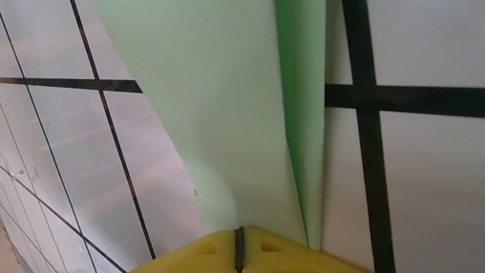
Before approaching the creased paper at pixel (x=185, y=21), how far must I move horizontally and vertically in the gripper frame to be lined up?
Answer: left by 12 mm / up by 53 mm
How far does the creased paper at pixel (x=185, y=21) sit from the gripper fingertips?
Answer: 56 mm
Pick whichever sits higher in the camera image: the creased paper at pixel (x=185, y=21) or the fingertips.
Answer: the creased paper at pixel (x=185, y=21)
